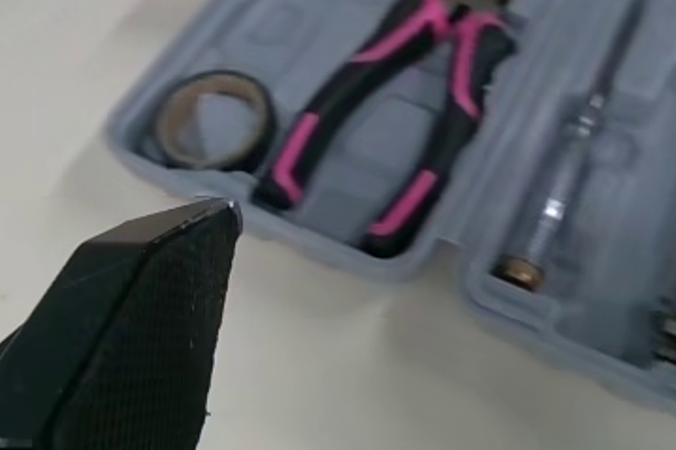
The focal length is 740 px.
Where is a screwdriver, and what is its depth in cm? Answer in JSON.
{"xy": [522, 270], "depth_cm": 21.9}
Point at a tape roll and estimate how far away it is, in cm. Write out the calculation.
Position in the image: (179, 110)
Endpoints: (155, 120), (273, 120)
Size in the image = 273 - 155 = 118 px
Actual size ~ 4.3 cm
Depth = focal length * actual size / size in the image = 740 * 4.3 / 118 = 27.0 cm
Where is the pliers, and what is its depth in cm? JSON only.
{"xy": [458, 12], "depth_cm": 27.4}
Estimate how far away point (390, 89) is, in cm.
26.2
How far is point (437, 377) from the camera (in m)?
0.217
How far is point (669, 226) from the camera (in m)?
0.230
